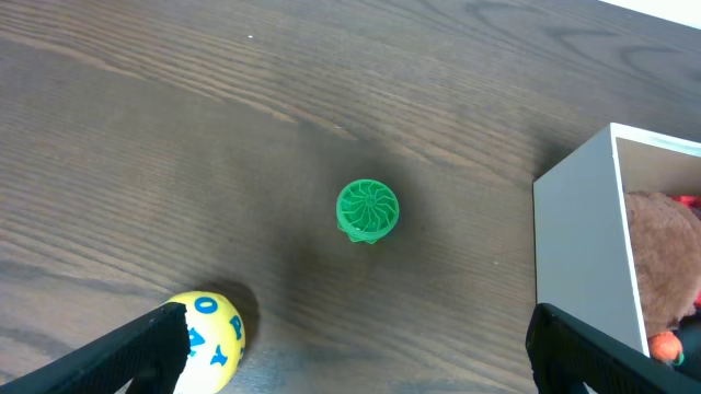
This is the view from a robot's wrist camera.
Depth reading at the point at [621, 259]? (in cm) Roughly is fine. Reply in plain English. The depth is 22 centimeters.
How far away does the point at [524, 259] sit from the point where this was shot? (in cm) Roughly is fine. Reply in plain English. Roughly 32 centimeters from the viewpoint.
The point at [625, 357] is less than 4 centimeters from camera, true? True or false? False.
Work out whether the point at [505, 188] or the point at [204, 354] is the more distant one. Reply in plain English. The point at [505, 188] sits farther back.
Depth of the point at [186, 53] from the viewer? (in cm) Roughly is fine. Reply in plain English. It's 37 centimeters away.
What distance separates the point at [83, 73] from the camera? (in cm) Roughly is fine. Reply in plain English. Looks like 34 centimeters.
